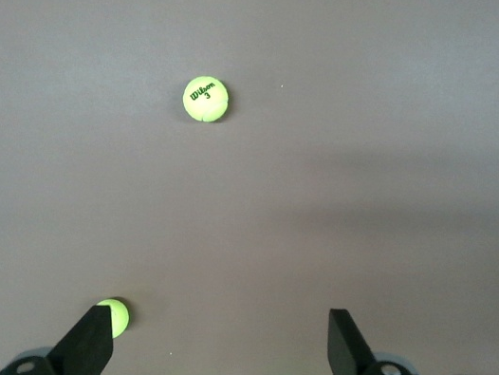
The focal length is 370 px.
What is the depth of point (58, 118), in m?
0.611
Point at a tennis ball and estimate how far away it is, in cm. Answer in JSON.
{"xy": [206, 95], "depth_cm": 54.0}
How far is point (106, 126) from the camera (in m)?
0.612
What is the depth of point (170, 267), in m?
0.661
